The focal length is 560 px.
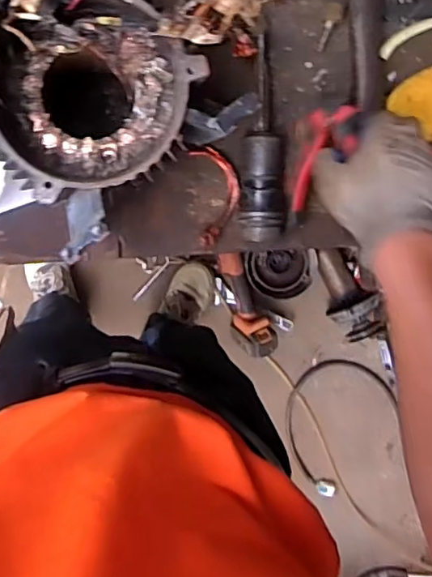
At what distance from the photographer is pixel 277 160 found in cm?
55.6

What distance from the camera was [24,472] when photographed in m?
0.37

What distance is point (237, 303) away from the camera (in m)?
1.31

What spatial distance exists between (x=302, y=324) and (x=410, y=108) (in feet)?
2.80

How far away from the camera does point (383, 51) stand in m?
0.57

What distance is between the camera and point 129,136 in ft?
1.33

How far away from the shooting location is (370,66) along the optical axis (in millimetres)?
544

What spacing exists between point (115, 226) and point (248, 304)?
2.509 feet

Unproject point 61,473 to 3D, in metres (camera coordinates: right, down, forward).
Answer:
(-0.096, 0.111, 0.367)

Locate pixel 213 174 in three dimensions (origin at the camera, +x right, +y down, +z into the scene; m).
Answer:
(-0.003, -0.119, 0.569)

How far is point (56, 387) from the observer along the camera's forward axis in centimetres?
48.8

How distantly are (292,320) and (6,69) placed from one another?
1.07m

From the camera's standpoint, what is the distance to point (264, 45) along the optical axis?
1.761ft

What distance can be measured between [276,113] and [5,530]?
0.43 m

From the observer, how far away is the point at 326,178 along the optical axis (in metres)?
0.48

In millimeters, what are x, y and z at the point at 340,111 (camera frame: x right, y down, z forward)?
(115, -165, 511)

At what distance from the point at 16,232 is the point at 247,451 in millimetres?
290
